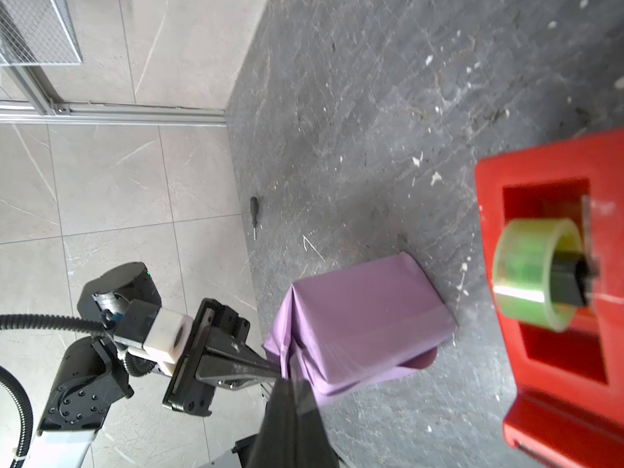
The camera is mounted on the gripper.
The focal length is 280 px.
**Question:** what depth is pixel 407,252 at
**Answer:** about 28.4 centimeters

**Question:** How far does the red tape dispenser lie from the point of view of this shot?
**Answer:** about 11.9 centimeters

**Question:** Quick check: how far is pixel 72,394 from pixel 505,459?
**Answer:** about 39.2 centimeters

